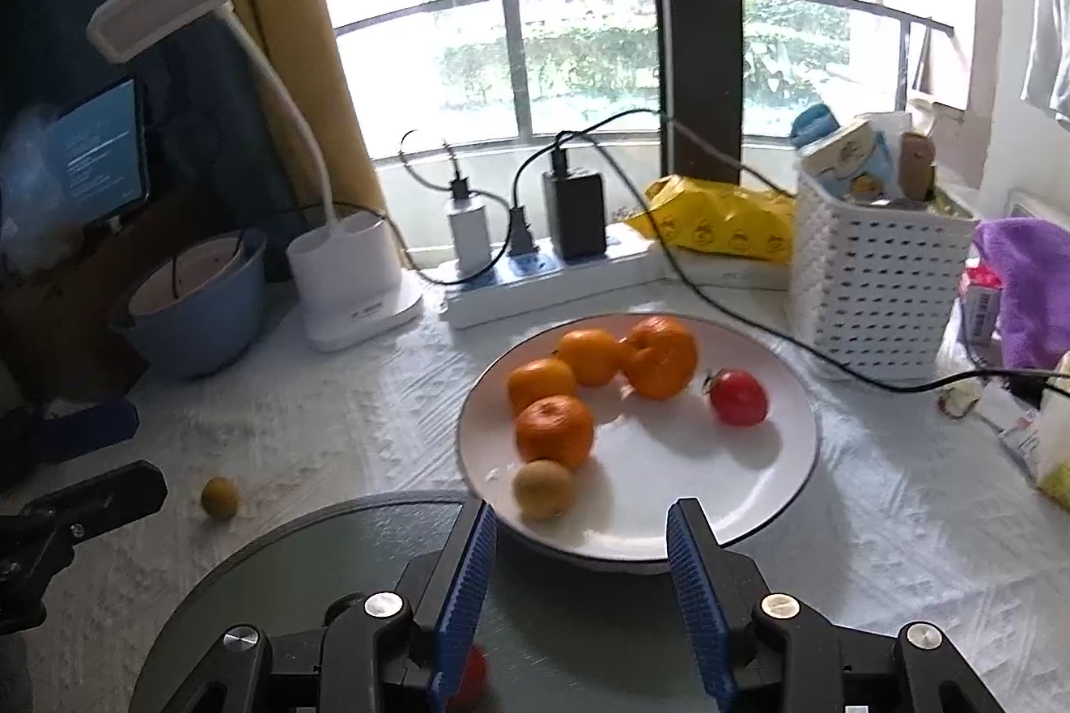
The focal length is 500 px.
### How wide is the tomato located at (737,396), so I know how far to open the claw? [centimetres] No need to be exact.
3 centimetres

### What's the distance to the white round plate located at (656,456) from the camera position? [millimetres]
244 millimetres

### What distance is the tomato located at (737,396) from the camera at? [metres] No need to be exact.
0.24 metres

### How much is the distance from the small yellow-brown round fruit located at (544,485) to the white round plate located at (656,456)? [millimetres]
65 millimetres

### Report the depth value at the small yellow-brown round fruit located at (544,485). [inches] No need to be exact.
8 inches

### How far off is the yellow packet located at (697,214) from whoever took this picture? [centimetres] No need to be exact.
36 centimetres

